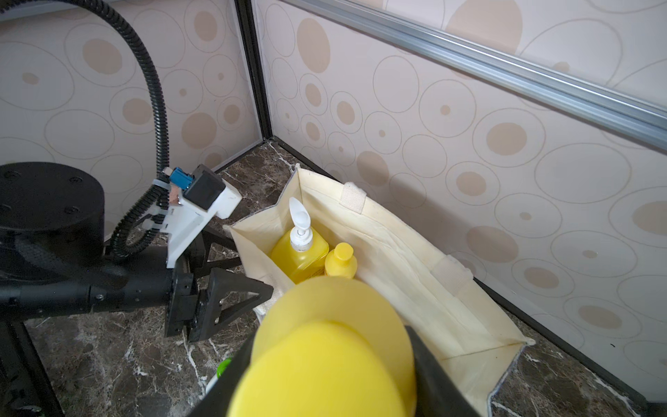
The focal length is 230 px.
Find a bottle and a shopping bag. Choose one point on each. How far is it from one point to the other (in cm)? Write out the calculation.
Bottle: pixel (341, 261), depth ≈ 34.7 cm
Shopping bag: pixel (476, 342), depth ≈ 31.5 cm
Difference in the image plane ≈ 20.4 cm
Depth difference = 34.7 − 31.5 = 3.2 cm
Straight-line distance = √(difference in the image plane² + depth difference²) = √(20.4² + 3.2²) = 20.6 cm
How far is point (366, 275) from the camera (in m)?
0.452
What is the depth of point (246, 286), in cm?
24.2
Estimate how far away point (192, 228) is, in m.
0.221
